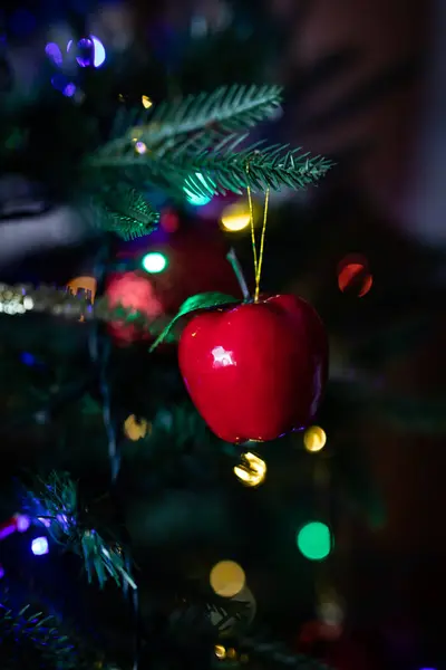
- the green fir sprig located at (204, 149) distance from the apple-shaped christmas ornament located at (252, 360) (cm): 7
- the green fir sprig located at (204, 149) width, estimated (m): 0.03
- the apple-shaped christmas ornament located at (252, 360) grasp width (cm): 5
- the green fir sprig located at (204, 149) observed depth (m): 0.30
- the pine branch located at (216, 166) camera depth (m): 0.29
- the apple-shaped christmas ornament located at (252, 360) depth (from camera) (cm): 30
